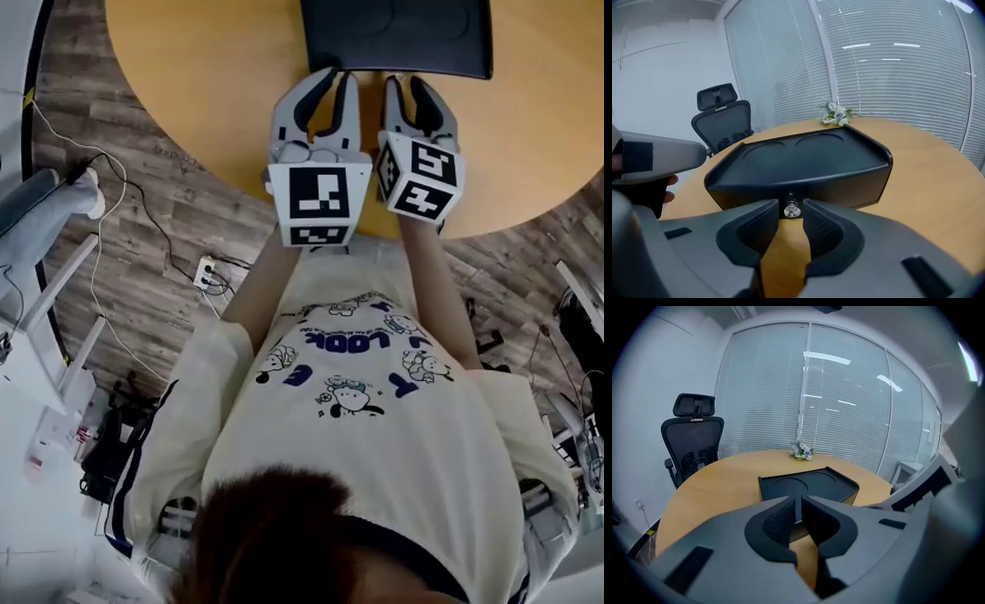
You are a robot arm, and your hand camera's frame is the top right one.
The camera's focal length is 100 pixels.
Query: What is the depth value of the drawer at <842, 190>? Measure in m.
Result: ~0.097 m
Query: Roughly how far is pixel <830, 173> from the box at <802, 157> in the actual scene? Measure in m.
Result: ~0.046 m
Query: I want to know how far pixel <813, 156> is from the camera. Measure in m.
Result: ~0.128 m
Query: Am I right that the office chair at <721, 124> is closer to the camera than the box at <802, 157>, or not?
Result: no
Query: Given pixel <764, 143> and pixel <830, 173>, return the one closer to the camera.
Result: pixel <830, 173>
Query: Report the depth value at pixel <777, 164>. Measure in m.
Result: ~0.125 m
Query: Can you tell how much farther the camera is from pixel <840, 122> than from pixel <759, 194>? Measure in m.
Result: ~0.314 m
